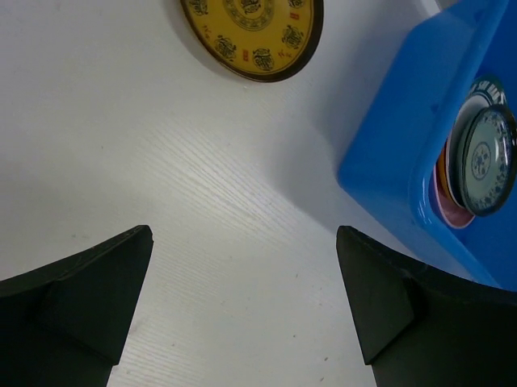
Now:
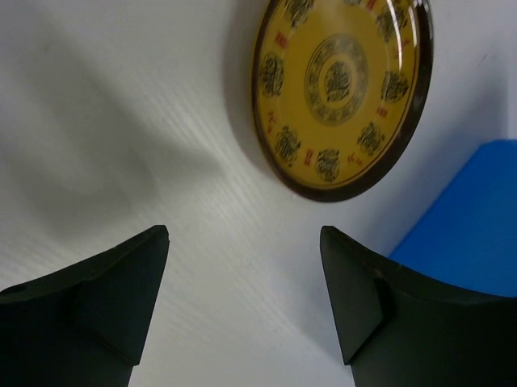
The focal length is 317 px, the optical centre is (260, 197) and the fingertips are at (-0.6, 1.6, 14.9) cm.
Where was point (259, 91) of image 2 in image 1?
[190, 10]
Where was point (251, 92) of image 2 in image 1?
[184, 12]
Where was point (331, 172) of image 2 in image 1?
[268, 65]
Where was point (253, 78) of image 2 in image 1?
[182, 1]
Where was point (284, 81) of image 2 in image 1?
[208, 4]
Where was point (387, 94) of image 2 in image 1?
[293, 2]
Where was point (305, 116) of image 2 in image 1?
[232, 26]
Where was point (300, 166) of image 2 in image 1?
[240, 61]
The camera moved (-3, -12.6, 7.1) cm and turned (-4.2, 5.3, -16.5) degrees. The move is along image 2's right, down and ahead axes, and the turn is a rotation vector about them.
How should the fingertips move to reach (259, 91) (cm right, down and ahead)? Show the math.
Match in image 1: (190, 10)
Lens distortion: small
With the camera's turn undone = (190, 10) rotated by (4.2, -5.3, 16.5) degrees = (219, -44)
Disparity in y = -44 - 91 = -135 px
Pixels from centre = -44 - 197 = -241 px
Depth = (focal length * move down - pixels from centre * move ahead) / disparity = (317 * (-12.6) - (-241) * 7.1) / (-135) = (-3994.2 - (-1711.1)) / (-135) = -2283.1 / (-135) = 16.9 cm
Right of the camera = (x - centre x) * depth / focal length = (259 - 260) * 16.9 / 317 = -0.1 cm
Down from the camera = (y - centre y) * depth / focal length = (91 - 197) * 16.9 / 317 = -5.7 cm
Offset = (right, down, depth) - fingertips = (-0.1, -5.7, 16.9) - (-0.6, 1.6, 14.9) = (0.5, -7.3, 2.0) cm
If I closed now, would that point be between the fingertips? no
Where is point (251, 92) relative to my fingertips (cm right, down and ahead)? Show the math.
Match in image 1: (184, 12)
Lens distortion: small
With the camera's turn undone = (184, 12) rotated by (4.2, -5.3, 16.5) degrees = (212, -44)
Disparity in y = -44 - 92 = -136 px
Pixels from centre = -44 - 197 = -241 px
Depth = (focal length * move down - pixels from centre * move ahead) / disparity = (317 * (-12.6) - (-241) * 7.1) / (-136) = (-3994.2 - (-1711.1)) / (-136) = -2283.1 / (-136) = 16.8 cm
Right of the camera = (x - centre x) * depth / focal length = (251 - 260) * 16.8 / 317 = -0.5 cm
Down from the camera = (y - centre y) * depth / focal length = (92 - 197) * 16.8 / 317 = -5.6 cm
Offset = (right, down, depth) - fingertips = (-0.5, -5.6, 16.8) - (-0.6, 1.6, 14.9) = (0.1, -7.2, 1.9) cm
If I closed now, would that point be between the fingertips? no
